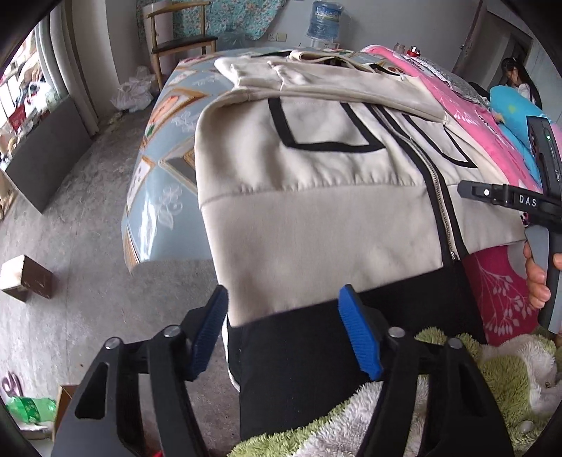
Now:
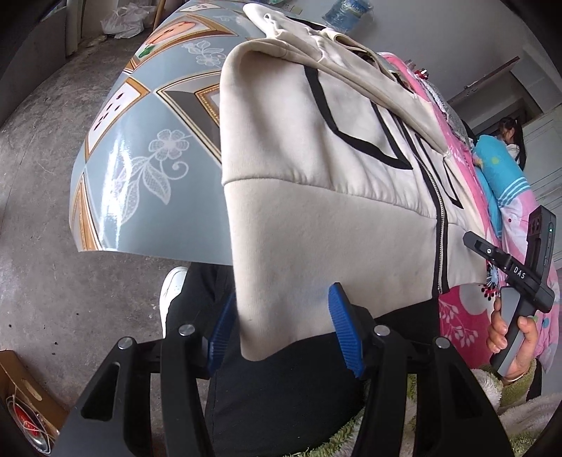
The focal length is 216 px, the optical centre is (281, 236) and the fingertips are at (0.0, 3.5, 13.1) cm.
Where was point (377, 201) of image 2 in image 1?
[331, 187]
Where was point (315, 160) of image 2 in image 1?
[261, 174]
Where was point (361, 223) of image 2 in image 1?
[315, 210]
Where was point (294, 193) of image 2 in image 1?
[242, 202]
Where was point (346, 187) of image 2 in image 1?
[296, 185]
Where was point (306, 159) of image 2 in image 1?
[254, 175]
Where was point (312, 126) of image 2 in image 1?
[264, 150]
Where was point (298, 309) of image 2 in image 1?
[268, 285]
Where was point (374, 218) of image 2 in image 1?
[331, 202]
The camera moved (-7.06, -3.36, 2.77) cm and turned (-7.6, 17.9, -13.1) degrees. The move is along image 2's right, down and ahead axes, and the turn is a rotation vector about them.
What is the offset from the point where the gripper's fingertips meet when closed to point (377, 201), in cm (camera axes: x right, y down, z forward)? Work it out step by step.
Same point in image 1: (331, 187)
Lens distortion: small
Corrected for the turn = (331, 187) rotated by (7.6, -17.9, 13.1) degrees = (277, 163)
Parallax in x = 277 - 377 = -100 px
Pixels from centre = 277 - 281 = -4 px
Depth = (focal length * move right - pixels from centre * move ahead) / parallax = (216 * (-7.06) - (-4) * 2.77) / (-100) = (-1524.96 - (-11.08)) / (-100) = -1513.88 / (-100) = 15.1 cm
Right of the camera: about 7.3 cm
Down from the camera: about -2.6 cm
From the fingertips = (right, down, depth) - fingertips = (7.3, -2.6, 15.1) - (0.0, 3.5, 13.1) = (7.3, -6.1, 2.0) cm
Between the fingers? no
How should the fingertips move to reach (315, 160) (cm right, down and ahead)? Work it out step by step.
Same point in image 1: (261, 174)
Lens distortion: small
Corrected for the turn = (261, 174) rotated by (7.6, -17.9, 13.1) degrees = (207, 124)
Parallax in x = 207 - 315 = -108 px
Pixels from centre = 207 - 281 = -74 px
Depth = (focal length * move right - pixels from centre * move ahead) / parallax = (216 * (-7.06) - (-74) * 2.77) / (-108) = (-1524.96 - (-204.98)) / (-108) = -1319.98 / (-108) = 12.2 cm
Right of the camera: about 2.0 cm
Down from the camera: about -4.6 cm
From the fingertips = (right, down, depth) - fingertips = (2.0, -4.6, 12.2) - (0.0, 3.5, 13.1) = (2.0, -8.1, -0.9) cm
Between the fingers? no
